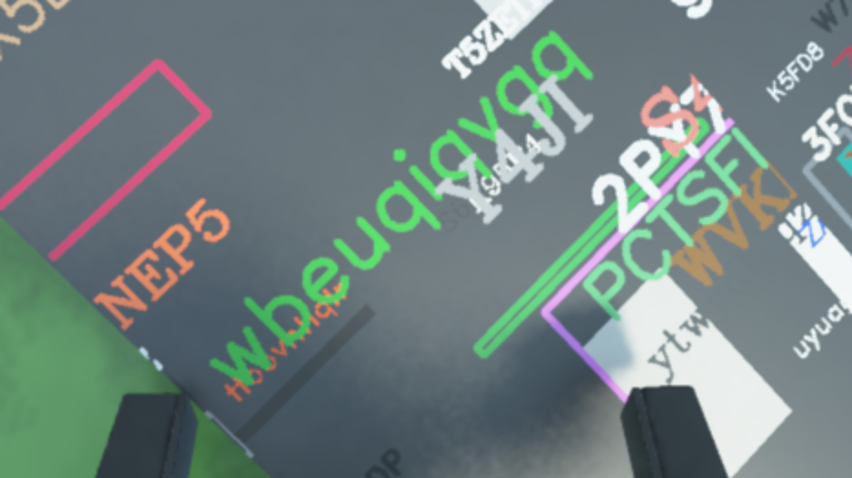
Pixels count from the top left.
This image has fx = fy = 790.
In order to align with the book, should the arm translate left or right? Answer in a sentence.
I'm going with right.

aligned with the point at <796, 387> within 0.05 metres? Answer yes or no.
no

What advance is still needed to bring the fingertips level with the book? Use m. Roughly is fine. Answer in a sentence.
I'd say 0.04 metres.

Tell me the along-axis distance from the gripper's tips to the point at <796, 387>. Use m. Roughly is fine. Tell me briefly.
Approximately 0.01 metres.

